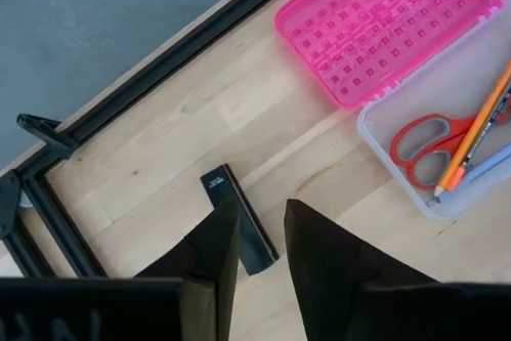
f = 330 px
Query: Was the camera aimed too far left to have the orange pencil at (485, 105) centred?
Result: yes
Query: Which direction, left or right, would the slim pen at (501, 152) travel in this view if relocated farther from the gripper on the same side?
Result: right
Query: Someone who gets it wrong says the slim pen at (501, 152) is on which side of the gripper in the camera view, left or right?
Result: left
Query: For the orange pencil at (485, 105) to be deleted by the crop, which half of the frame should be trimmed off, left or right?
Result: right
